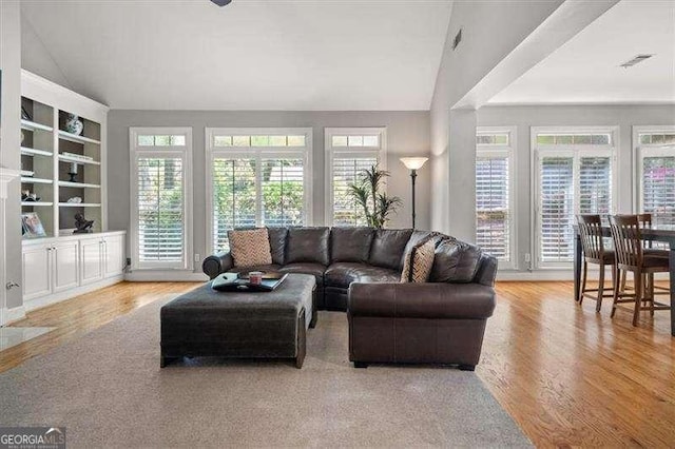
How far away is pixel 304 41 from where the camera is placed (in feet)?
19.3

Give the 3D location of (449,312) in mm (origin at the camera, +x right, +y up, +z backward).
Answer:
(783, -614, -3078)

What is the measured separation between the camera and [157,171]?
6910 mm

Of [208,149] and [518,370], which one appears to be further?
[208,149]

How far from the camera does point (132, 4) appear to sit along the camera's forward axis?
5469 mm

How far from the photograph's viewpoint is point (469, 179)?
5.70 metres

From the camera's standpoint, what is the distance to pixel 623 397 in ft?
8.71

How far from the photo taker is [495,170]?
22.8 feet

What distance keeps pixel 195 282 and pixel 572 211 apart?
598 centimetres

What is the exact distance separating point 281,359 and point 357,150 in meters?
4.33

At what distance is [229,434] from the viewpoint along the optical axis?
2191 millimetres

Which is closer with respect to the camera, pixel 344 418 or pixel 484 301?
pixel 344 418

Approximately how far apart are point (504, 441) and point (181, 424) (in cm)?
163

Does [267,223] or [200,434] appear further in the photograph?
[267,223]

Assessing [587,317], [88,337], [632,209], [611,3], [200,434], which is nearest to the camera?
[200,434]

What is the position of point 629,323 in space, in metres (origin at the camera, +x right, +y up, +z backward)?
(2.92, -0.99, -4.42)

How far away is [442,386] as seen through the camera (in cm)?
283

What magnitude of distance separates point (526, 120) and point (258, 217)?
449cm

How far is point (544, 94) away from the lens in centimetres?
638

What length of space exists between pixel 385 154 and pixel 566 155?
9.34 feet

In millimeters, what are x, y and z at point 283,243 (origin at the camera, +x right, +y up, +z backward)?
(-690, -248, -5605)

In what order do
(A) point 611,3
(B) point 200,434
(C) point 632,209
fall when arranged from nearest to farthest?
1. (B) point 200,434
2. (A) point 611,3
3. (C) point 632,209

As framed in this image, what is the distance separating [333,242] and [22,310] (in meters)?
3.46
